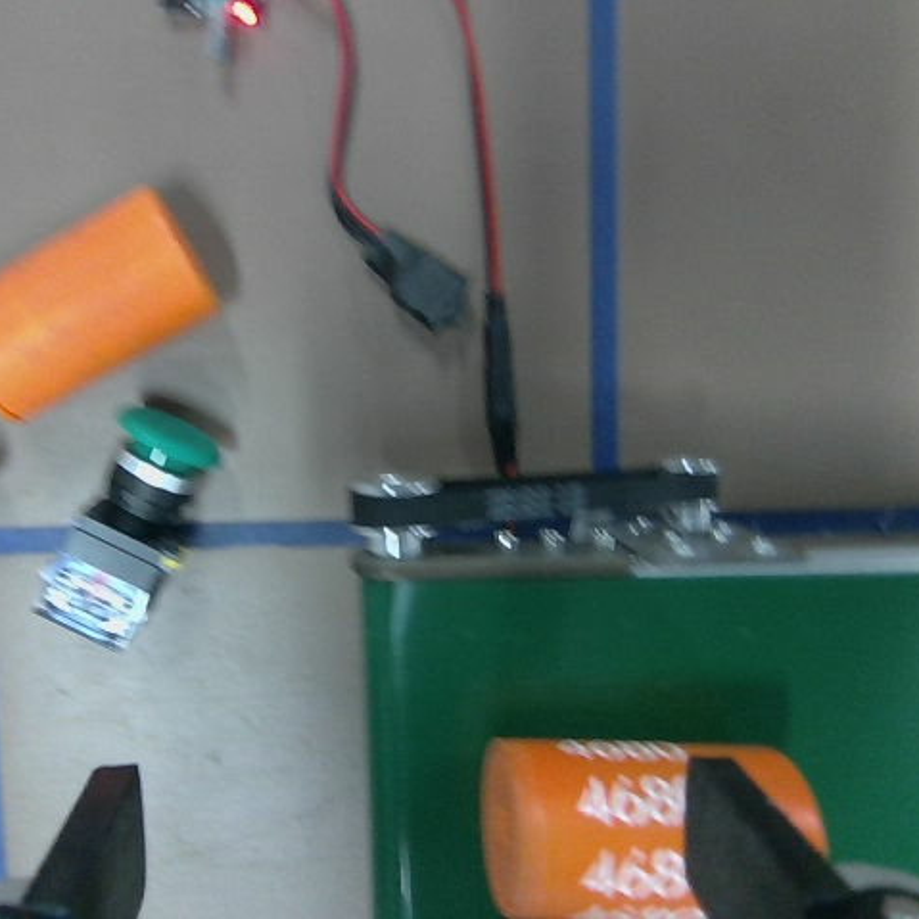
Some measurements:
How far ahead along the tool axis is the orange cylinder at pixel x=116, y=284 from the TCP?
12.8 cm
For the next grasp on the orange cylinder at pixel x=116, y=284, shift left or shift right?
left
In the gripper's frame of reference, is the orange cylinder at pixel x=116, y=284 up or down from the jaws' axis, and how much?
up by 9.9 cm
